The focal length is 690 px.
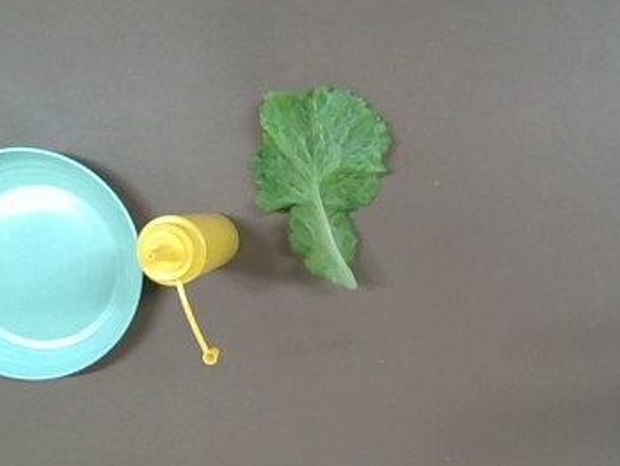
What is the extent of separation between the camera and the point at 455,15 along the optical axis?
1.918 ft

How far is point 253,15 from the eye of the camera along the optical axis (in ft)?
1.96

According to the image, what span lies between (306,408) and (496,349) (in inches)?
7.03

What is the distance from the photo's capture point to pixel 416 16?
58.7 cm

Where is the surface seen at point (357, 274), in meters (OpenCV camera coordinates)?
(0.043, 0.037, 0.604)

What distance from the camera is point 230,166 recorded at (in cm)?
60.7

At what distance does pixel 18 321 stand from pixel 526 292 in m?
0.45

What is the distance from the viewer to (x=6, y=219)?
0.62 metres

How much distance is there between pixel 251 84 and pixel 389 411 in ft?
1.02

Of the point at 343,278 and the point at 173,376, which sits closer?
the point at 343,278

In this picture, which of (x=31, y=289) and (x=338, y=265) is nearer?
(x=338, y=265)

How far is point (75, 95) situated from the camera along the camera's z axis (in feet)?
2.01

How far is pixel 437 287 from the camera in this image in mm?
599

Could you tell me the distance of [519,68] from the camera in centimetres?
58.3

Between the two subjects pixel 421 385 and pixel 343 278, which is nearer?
pixel 343 278

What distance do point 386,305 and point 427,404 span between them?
9.8 centimetres

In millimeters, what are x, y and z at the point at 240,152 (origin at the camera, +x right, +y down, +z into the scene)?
(-58, -69, 605)

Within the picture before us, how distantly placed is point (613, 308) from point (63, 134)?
1.656 feet

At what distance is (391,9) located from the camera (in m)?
0.59

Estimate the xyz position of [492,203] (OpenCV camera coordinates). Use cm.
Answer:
(15.9, -2.5, 59.1)

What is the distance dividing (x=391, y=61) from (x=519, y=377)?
11.77 inches
